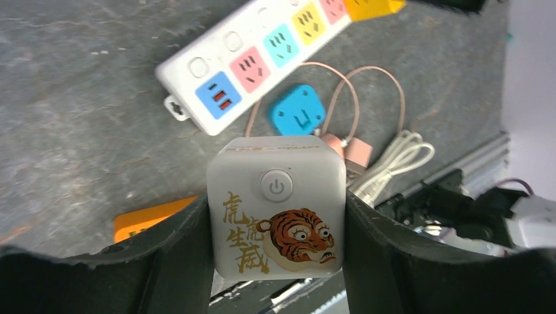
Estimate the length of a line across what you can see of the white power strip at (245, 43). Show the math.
Actual size ≈ 7.8 cm
Endpoints: (225, 19), (278, 83)
Size in pixels = √((278 − 225)² + (83 − 19)²) = 83 px
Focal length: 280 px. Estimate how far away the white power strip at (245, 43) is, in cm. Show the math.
Distance = focal length × actual size ÷ size in pixels = 280 × 7.8 ÷ 83 = 26.3 cm
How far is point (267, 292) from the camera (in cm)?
38.9
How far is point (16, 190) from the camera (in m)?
0.231
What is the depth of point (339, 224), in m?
0.115
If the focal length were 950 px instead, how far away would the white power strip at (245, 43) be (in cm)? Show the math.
Distance = focal length × actual size ÷ size in pixels = 950 × 7.8 ÷ 83 = 89.3 cm
